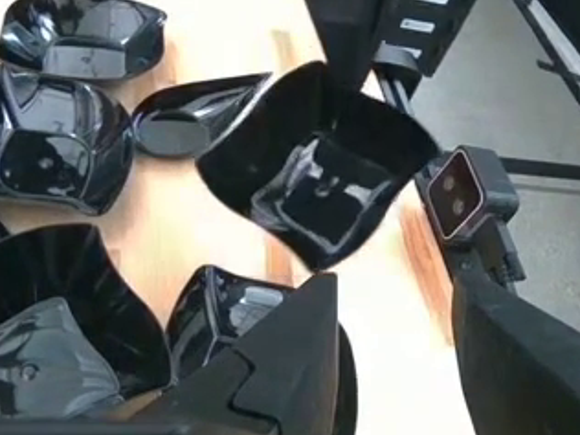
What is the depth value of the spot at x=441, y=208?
It's roughly 358 millimetres from the lens.
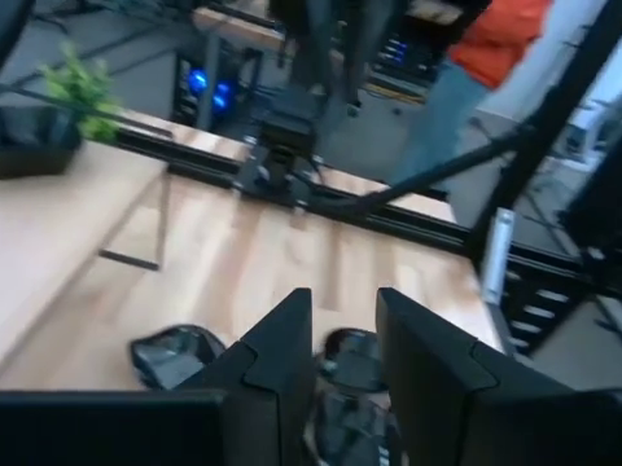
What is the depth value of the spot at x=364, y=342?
It's roughly 467 millimetres from the lens.
